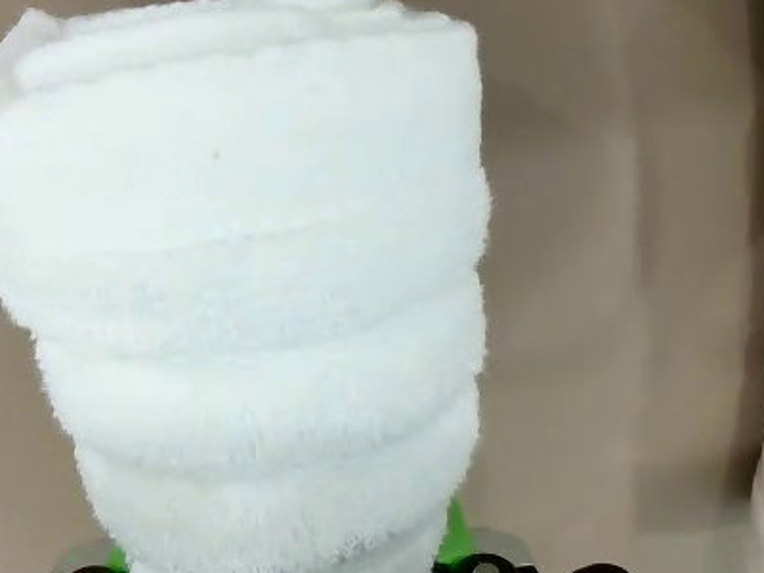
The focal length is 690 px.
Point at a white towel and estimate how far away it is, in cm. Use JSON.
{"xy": [224, 201], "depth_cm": 7.0}
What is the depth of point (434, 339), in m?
0.085
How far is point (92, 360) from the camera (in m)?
0.079
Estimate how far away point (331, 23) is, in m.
0.076
